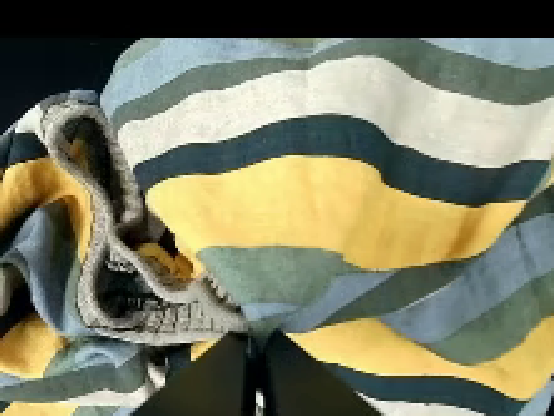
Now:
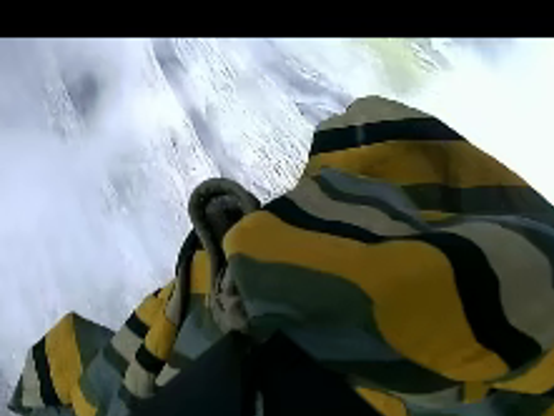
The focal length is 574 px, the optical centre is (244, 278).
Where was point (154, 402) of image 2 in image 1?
on the gripper
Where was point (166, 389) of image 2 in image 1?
on the gripper
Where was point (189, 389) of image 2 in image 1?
on the gripper
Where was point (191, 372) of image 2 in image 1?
on the gripper
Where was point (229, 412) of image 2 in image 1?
on the gripper
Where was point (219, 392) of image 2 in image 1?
on the gripper
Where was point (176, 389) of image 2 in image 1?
on the gripper
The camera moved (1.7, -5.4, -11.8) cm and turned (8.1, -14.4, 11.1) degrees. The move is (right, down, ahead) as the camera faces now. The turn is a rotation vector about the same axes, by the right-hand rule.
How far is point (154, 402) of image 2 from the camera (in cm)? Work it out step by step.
Same point in image 1: it moves with the camera, so can't triangulate
Depth: about 11.1 cm
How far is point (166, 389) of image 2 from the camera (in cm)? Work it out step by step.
Same point in image 1: it moves with the camera, so can't triangulate
Depth: about 11.7 cm
